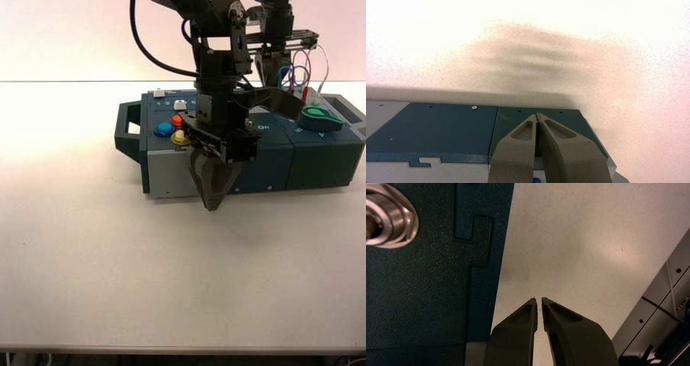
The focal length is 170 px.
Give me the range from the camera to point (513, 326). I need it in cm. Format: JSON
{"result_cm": 8.3}
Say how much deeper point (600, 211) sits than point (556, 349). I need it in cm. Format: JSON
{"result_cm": 4.7}
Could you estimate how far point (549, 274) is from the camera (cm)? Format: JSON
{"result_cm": 17.0}
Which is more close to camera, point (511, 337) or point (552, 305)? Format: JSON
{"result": "point (511, 337)"}
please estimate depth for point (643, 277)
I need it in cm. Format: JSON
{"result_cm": 21.3}
